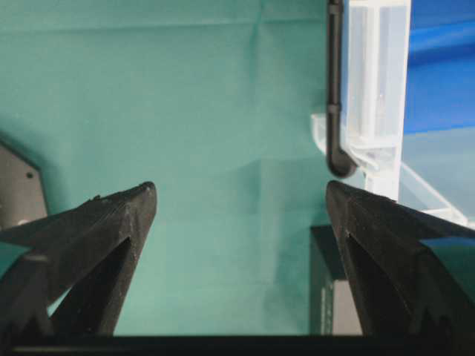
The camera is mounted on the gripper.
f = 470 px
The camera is 38.8 centimeters above the table.
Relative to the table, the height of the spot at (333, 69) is 9.5 centimeters.
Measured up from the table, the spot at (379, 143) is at 16.0 centimeters.
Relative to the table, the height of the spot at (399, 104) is 16.0 centimeters.
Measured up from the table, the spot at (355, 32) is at 15.0 centimeters.
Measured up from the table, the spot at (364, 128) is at 15.7 centimeters.
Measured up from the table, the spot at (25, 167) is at 1.5 centimeters.
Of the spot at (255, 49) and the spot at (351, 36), the spot at (255, 49) is lower.
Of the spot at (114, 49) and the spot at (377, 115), the spot at (114, 49) is lower.
